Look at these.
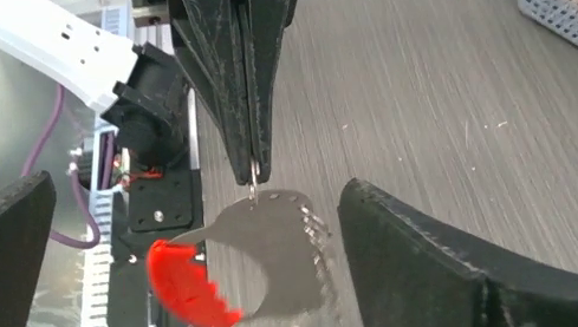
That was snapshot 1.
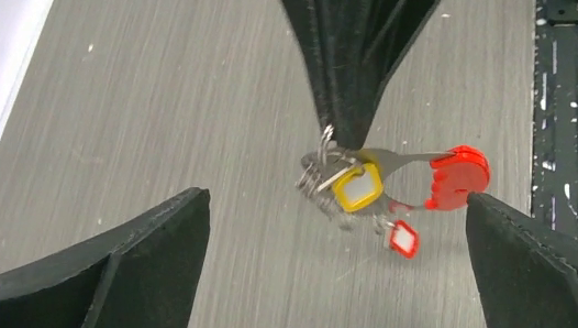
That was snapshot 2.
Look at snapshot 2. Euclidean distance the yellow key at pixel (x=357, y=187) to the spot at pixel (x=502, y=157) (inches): 12.1
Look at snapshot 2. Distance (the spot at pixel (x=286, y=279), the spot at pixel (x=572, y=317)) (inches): 17.4
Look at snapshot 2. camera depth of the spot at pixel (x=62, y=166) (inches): 26.0
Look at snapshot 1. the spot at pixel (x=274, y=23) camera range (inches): 7.6
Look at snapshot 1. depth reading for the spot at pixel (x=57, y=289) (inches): 19.9
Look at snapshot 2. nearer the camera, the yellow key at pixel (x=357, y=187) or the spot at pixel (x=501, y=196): yellow key at pixel (x=357, y=187)
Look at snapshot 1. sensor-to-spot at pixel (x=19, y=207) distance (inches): 4.6
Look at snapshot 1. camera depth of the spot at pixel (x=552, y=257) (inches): 20.6
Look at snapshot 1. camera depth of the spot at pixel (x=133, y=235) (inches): 20.9
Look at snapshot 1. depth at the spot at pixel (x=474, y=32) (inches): 26.0
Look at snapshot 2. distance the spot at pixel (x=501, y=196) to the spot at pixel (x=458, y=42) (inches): 7.0
